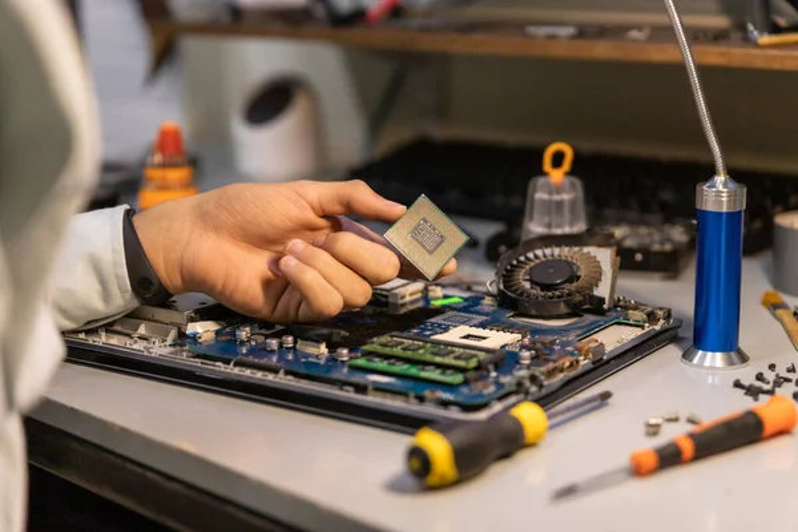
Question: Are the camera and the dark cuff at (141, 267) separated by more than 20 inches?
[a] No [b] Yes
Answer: b

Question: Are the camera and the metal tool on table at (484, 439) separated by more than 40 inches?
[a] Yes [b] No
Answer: b

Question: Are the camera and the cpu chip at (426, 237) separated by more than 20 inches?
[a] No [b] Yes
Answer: b

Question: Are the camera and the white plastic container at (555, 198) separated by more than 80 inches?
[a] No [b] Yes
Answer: a

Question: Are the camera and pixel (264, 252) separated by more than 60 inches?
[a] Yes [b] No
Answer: b

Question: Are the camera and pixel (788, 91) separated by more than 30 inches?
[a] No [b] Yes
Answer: b

